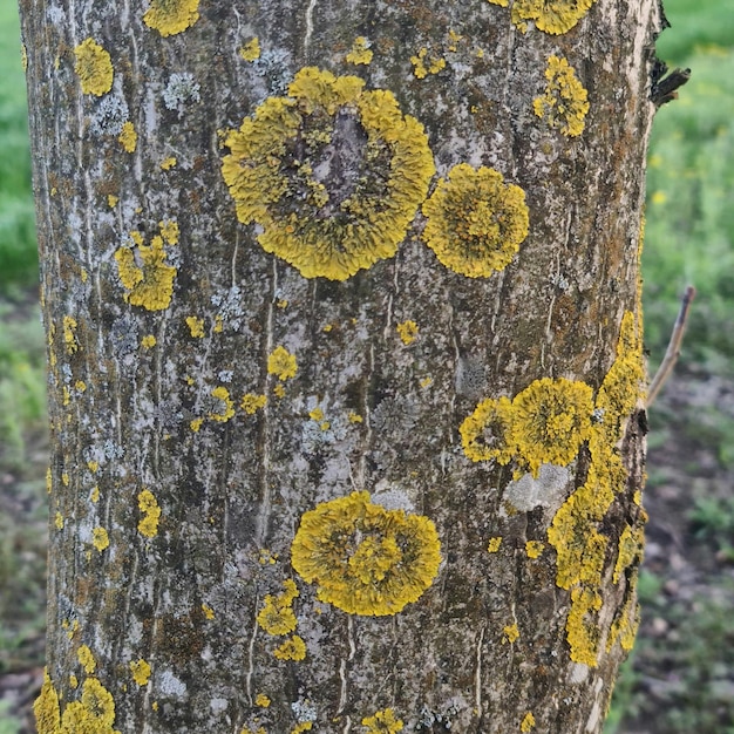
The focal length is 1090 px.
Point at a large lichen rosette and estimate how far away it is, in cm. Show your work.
Location: (330, 172)
Edge pixels: (243, 121), (409, 224)
Size in pixels = √((409 − 243)² + (224 − 121)²) = 195 px
Physical size ≈ 4.8 cm
Depth = focal length × physical size / size in pixels = 1090 × 4.8 / 195 = 26.8 cm
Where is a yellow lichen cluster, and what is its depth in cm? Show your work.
Location: (597, 502)
Edge pixels: (576, 660), (629, 312)
Size in pixels = √((629 − 576)² + (660 − 312)²) = 352 px
Physical size ≈ 9.8 cm
Depth = focal length × physical size / size in pixels = 1090 × 9.8 / 352 = 30.3 cm
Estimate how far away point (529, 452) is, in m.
0.287
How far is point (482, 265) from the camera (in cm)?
27.5
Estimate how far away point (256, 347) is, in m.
0.275
